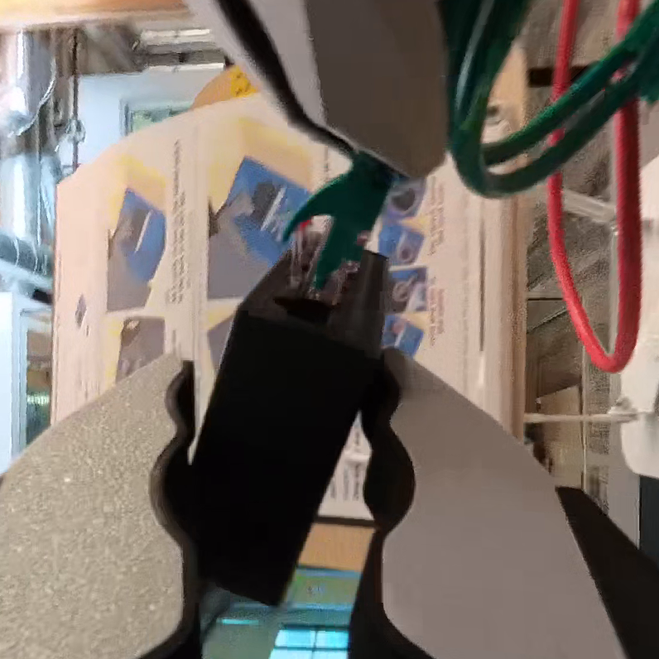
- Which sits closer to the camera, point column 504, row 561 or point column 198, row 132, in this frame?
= point column 504, row 561
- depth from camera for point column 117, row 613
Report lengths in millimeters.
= 69
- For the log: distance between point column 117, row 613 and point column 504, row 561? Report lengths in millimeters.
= 46
